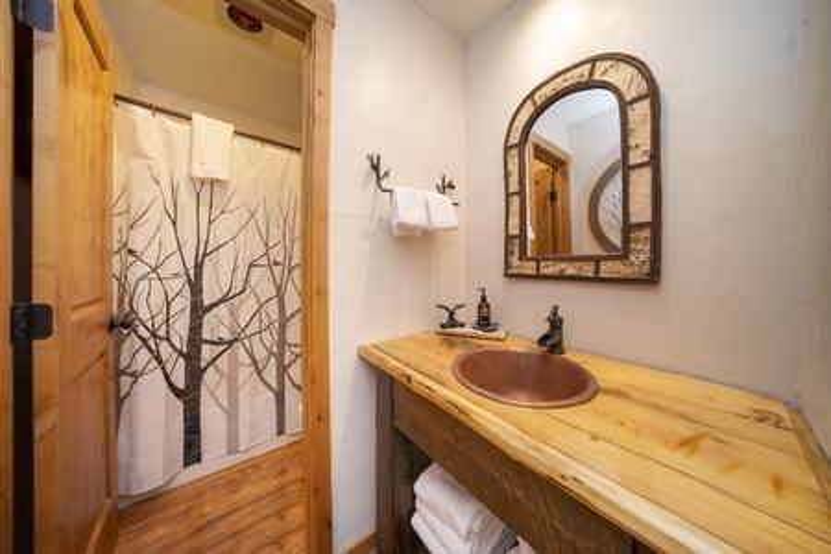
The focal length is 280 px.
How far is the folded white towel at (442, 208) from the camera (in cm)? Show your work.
Edge pixels: (436, 192), (436, 230)
True span ≈ 15.2 cm
Span in the image = 230 - 192 = 38 px
Depth = focal length · true span / span in the image = 280 · 15.2 / 38 = 112.0 cm
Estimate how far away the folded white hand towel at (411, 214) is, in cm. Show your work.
Edge pixels: (409, 187), (409, 235)
True span ≈ 17.9 cm
Span in the image = 235 - 187 = 48 px
Depth = focal length · true span / span in the image = 280 · 17.9 / 48 = 104.4 cm
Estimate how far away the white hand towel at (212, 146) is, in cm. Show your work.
Edge pixels: (209, 117), (206, 180)
True span ≈ 30.8 cm
Span in the image = √((209 - 206)² + (180 - 117)²) = 63 px
Depth = focal length · true span / span in the image = 280 · 30.8 / 63 = 136.9 cm
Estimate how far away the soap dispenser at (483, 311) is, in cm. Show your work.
Edge pixels: (481, 287), (484, 330)
True span ≈ 18.5 cm
Span in the image = √((484 - 481)² + (330 - 287)²) = 43 px
Depth = focal length · true span / span in the image = 280 · 18.5 / 43 = 120.5 cm
